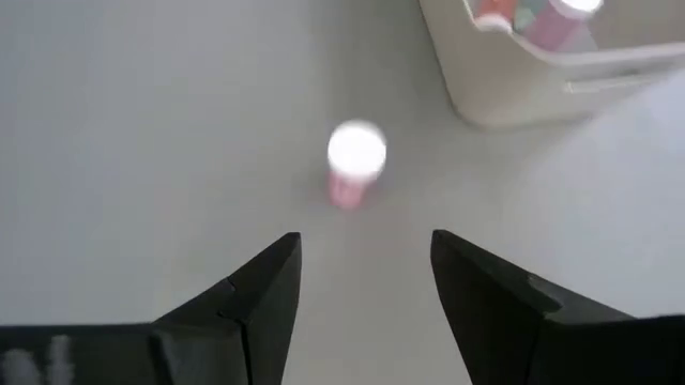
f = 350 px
Give a pixel on a white bin, and its distance along the optical axis in millimetres. Answer: (535, 74), 161 millimeters
